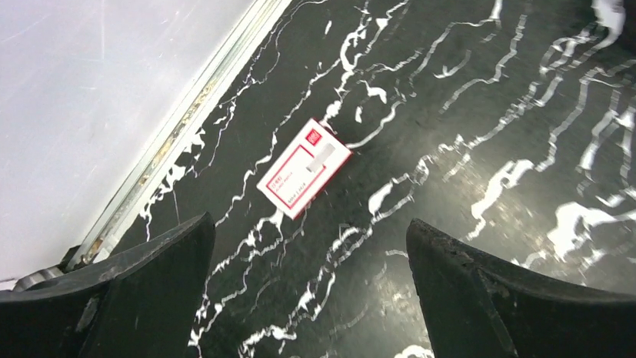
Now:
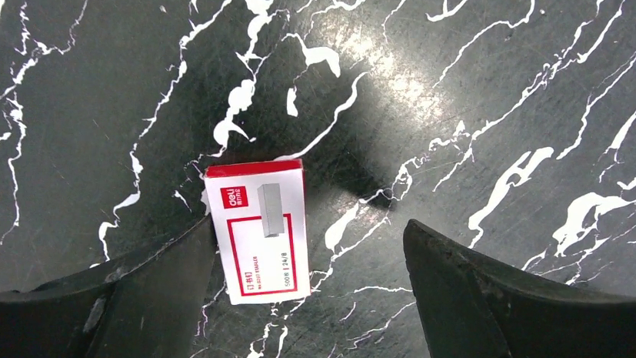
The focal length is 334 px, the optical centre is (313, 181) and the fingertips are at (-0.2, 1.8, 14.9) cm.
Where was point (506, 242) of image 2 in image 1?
[506, 235]
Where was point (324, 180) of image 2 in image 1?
[372, 162]
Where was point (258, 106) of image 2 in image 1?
[340, 115]
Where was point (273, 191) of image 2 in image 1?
[330, 150]
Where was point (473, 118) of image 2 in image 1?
[467, 133]
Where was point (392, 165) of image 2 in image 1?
[415, 159]
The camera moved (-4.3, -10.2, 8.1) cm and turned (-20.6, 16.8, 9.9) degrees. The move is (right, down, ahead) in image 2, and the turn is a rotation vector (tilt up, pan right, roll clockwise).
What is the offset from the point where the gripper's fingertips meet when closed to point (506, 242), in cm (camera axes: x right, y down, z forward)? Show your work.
In image 1: (506, 235)
Lens distortion: small
Corrected for the turn = (506, 235) rotated by (20.6, -16.8, -9.9) degrees = (389, 91)
Disparity in y = 91 - 242 = -151 px
Pixels from centre = 91 - 181 = -90 px
Depth = (focal length * move down - pixels from centre * move ahead) / disparity = (334 * (-10.2) - (-90) * 8.1) / (-151) = (-3406.8 - (-729)) / (-151) = -2677.8 / (-151) = 17.7 cm
Right of the camera ≈ 10.4 cm
Down from the camera ≈ 3.3 cm
From the fingertips = (right, down, depth) - fingertips = (10.4, 3.3, 17.7) - (-0.2, 1.8, 14.9) = (10.6, 1.5, 2.8) cm
Is that point where the fingertips would close? no
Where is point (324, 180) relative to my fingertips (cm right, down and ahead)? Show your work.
In image 1: (372, 162)
Lens distortion: small
Corrected for the turn = (372, 162) rotated by (20.6, -16.8, -9.9) degrees = (258, 31)
Disparity in y = 31 - 180 = -149 px
Pixels from centre = 31 - 181 = -150 px
Depth = (focal length * move down - pixels from centre * move ahead) / disparity = (334 * (-10.2) - (-150) * 8.1) / (-149) = (-3406.8 - (-1215)) / (-149) = -2191.8 / (-149) = 14.7 cm
Right of the camera = (x - centre x) * depth / focal length = (324 - 313) * 14.7 / 334 = 0.5 cm
Down from the camera = (y - centre y) * depth / focal length = (180 - 181) * 14.7 / 334 = 0.0 cm
From the fingertips = (right, down, depth) - fingertips = (0.5, 0.0, 14.7) - (-0.2, 1.8, 14.9) = (0.7, -1.8, -0.2) cm
Is that point where the fingertips would close? maybe
